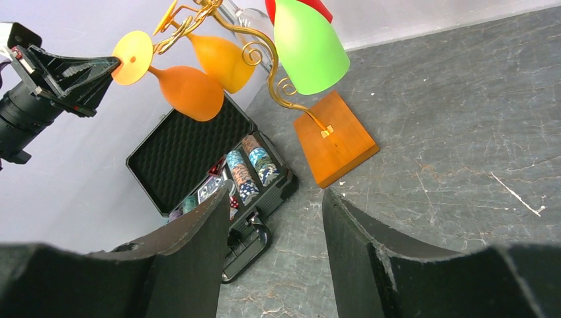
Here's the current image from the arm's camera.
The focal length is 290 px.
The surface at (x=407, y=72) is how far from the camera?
The surface at (x=407, y=72) sits about 537 mm away.
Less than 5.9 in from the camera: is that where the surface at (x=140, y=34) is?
Nope
